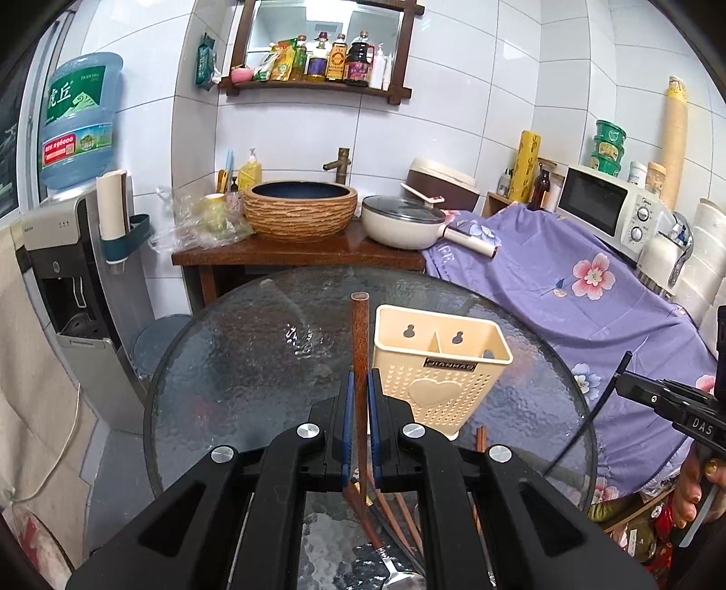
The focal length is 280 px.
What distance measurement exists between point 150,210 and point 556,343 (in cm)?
129.9

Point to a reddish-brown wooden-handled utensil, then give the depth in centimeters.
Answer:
(360, 336), 11.0 centimeters

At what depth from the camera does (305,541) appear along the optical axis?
20.6cm

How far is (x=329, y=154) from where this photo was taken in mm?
1033

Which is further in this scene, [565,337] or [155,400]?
[565,337]

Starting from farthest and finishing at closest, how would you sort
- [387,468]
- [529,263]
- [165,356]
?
[529,263]
[165,356]
[387,468]

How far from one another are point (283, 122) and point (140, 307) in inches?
35.23

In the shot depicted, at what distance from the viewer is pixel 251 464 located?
71 mm

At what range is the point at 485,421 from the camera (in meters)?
0.366

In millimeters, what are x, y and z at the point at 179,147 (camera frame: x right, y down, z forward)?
(-562, -486, 616)

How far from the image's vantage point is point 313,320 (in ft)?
1.737

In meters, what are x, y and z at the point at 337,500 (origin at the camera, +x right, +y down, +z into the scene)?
(-0.027, 0.218, 0.254)

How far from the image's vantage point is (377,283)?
26.95 inches

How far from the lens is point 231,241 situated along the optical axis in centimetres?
77.7

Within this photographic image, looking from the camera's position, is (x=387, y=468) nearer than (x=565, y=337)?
Yes

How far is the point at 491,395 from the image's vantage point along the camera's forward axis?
1.350 ft

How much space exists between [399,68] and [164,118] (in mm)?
901

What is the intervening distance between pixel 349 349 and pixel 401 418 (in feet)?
1.269

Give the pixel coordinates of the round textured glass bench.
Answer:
[254, 345]
